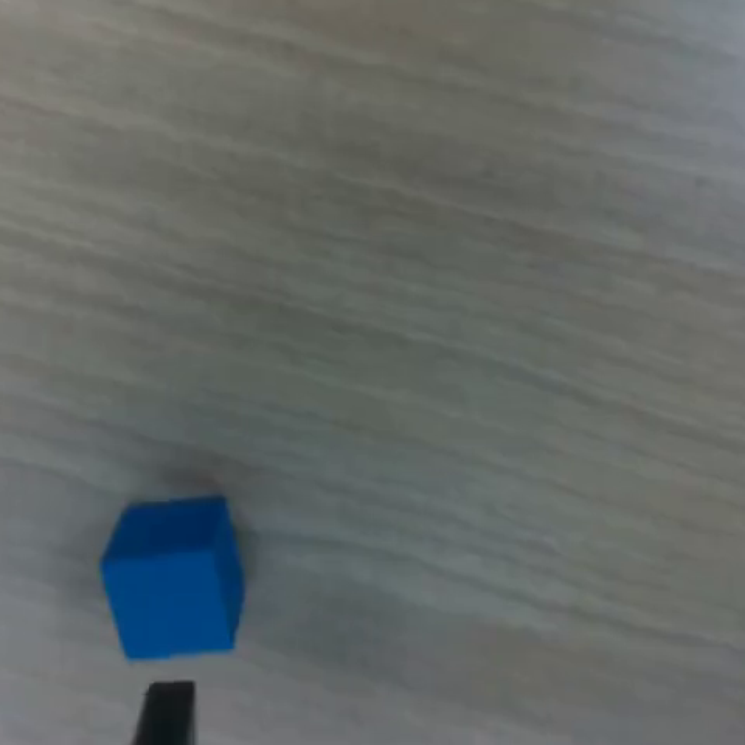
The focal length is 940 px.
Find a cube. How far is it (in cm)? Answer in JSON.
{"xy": [171, 570], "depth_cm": 20.4}
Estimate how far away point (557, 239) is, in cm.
20.1
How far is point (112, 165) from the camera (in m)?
0.204
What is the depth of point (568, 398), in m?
0.211
